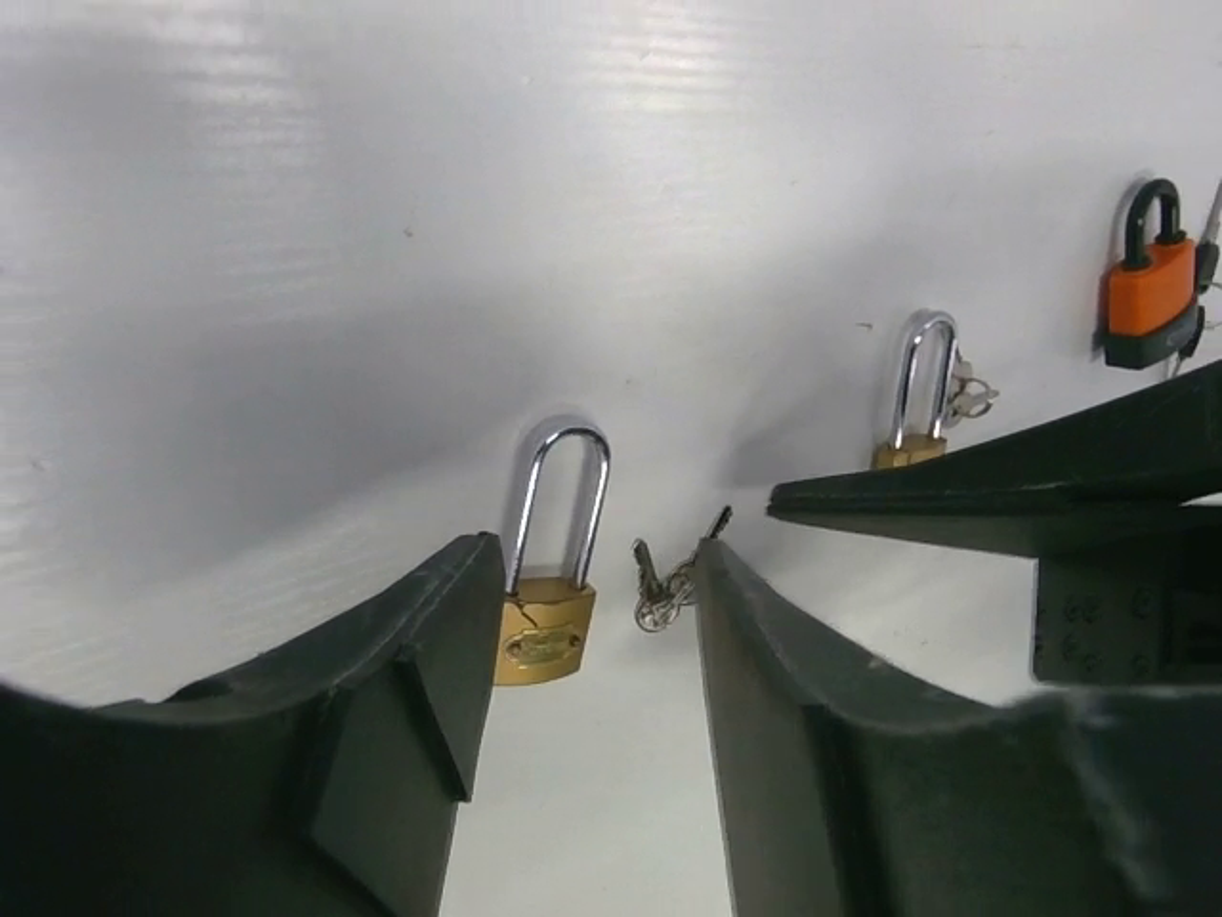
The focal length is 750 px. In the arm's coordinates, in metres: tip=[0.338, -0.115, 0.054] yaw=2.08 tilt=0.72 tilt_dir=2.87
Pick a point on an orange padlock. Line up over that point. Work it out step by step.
Orange padlock: pixel (1150, 289)
Where the gripper would land: (498, 462)
Gap right in the picture ≈ 0.279 m
Gap up in the picture ≈ 0.023 m
Picture right, in the arm's axes = (cos(yaw), sin(yaw)) = (cos(2.08), sin(2.08)) = (-0.487, 0.873)
Picture up, in the arm's axes = (-sin(yaw), cos(yaw)) = (-0.873, -0.487)
Move = gap right · picture right + gap up · picture up = 0.279 · (-0.487, 0.873) + 0.023 · (-0.873, -0.487) = (-0.156, 0.232) m
Target = tip + move = (0.338, -0.115) + (-0.156, 0.232) = (0.182, 0.117) m
Distance to move = √((-0.156)² + 0.232²) = 0.280 m
Already lined up (within 0.02 m)? 0.280 ≥ 0.02, so no
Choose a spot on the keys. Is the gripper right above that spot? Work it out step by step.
Keys: pixel (657, 587)
Where the gripper would land: (498, 462)
Gap right in the picture ≈ 0.050 m
Gap up in the picture ≈ -0.053 m
Picture right, in the arm's axes = (cos(yaw), sin(yaw)) = (cos(2.08), sin(2.08)) = (-0.487, 0.873)
Picture up, in the arm's axes = (-sin(yaw), cos(yaw)) = (-0.873, -0.487)
Move = gap right · picture right + gap up · picture up = 0.050 · (-0.487, 0.873) + (-0.053) · (-0.873, -0.487) = (0.022, 0.069) m
Target = tip + move = (0.338, -0.115) + (0.022, 0.069) = (0.360, -0.046) m
Distance to move = √(0.022² + 0.069²) = 0.072 m
Lined up (within 0.02 m)? 0.072 ≥ 0.02, so no
